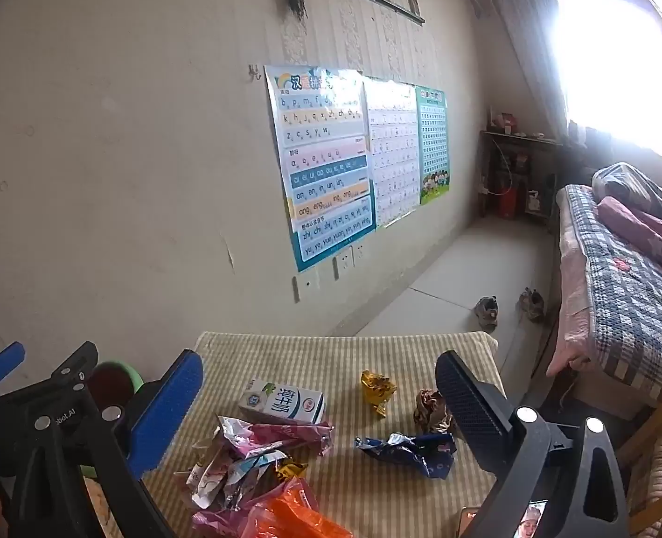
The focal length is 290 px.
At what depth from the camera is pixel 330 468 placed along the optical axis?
0.954 feet

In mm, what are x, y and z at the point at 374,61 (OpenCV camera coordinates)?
(166, -750, 830)

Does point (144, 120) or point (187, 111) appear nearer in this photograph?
point (144, 120)

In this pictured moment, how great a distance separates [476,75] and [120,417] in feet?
8.143

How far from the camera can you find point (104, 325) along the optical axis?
1.496ft

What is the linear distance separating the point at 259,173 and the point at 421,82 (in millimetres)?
973

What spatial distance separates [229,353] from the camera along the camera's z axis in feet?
1.598

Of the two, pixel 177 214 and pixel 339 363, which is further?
pixel 177 214

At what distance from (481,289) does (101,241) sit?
4.987ft

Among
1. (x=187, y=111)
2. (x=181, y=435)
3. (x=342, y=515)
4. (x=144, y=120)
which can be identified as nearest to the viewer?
(x=342, y=515)

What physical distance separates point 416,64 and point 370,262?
93.9cm

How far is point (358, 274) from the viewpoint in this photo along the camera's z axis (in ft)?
3.541

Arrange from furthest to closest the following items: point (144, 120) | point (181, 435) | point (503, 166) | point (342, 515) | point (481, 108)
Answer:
point (503, 166)
point (481, 108)
point (144, 120)
point (181, 435)
point (342, 515)

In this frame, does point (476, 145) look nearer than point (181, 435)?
No

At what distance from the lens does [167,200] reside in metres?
0.510

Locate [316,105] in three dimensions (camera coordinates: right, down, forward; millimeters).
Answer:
(-37, -462, 716)

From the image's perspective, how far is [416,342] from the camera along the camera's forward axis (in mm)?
470

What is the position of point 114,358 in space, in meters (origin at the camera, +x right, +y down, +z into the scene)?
(-0.481, 0.198, 0.485)

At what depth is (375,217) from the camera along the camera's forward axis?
106.5cm

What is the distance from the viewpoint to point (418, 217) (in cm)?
134.0

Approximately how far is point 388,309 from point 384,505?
1.061 m

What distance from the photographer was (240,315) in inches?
28.70
